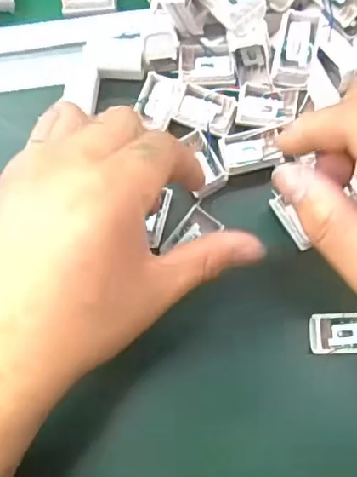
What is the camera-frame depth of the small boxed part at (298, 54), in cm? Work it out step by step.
Edges: (304, 11), (287, 88)
True size parallel to the image plane ~ 4.3 cm
Size in the image = sqrt((304 - 287)**2 + (88 - 11)**2) = 79 px
Focal length ~ 510 px
Depth = focal length * true size / size in the image = 510 * 4.3 / 79 = 27.8 cm
